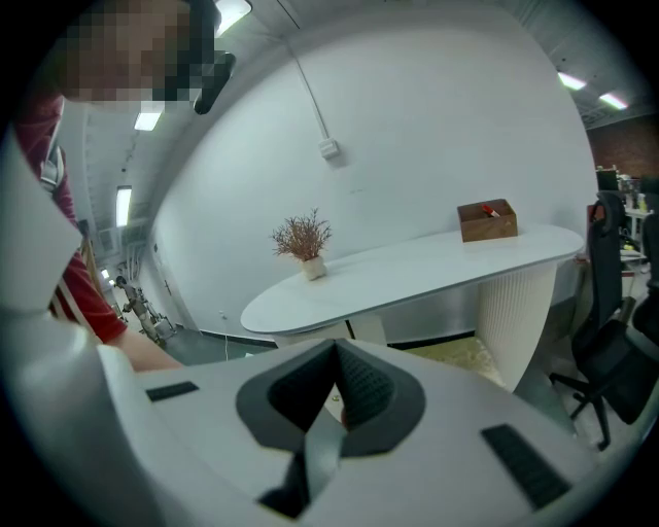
Next: the point at (x=340, y=197) or the dried plant at (x=302, y=238), which is closer to the camera?
The dried plant at (x=302, y=238)
Tell me the distance from the viewpoint to the point at (x=246, y=291).
Roughly 1.278 metres
Say the depth of the point at (x=437, y=290).
Roughly 0.279 metres
